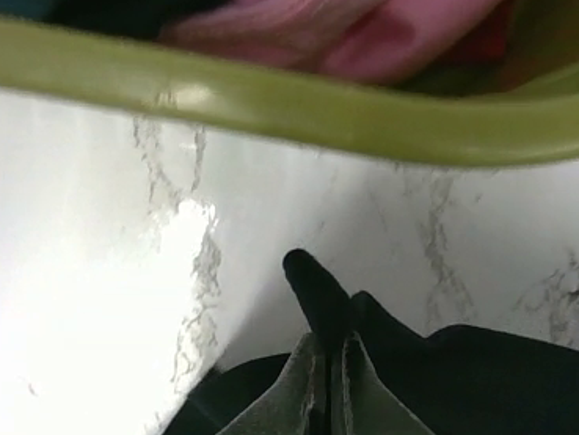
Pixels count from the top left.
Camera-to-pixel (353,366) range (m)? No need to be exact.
0.11 metres.
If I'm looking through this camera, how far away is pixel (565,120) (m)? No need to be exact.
0.08 metres.
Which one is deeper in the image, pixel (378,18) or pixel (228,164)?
Pixel (228,164).
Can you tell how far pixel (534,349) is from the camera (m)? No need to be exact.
0.25 metres.
